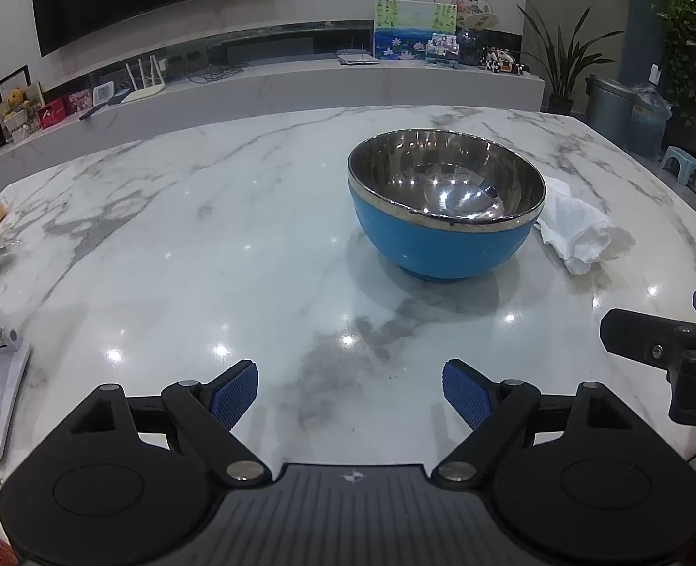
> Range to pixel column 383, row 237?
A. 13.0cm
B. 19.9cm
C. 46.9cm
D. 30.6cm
B
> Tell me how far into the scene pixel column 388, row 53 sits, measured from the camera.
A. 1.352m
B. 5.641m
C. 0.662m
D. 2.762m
A
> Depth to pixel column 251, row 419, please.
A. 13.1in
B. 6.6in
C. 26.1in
B
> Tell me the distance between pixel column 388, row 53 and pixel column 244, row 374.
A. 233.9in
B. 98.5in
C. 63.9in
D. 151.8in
C
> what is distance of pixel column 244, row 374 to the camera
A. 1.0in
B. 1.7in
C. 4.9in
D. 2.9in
C
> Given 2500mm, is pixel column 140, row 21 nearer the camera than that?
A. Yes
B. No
A
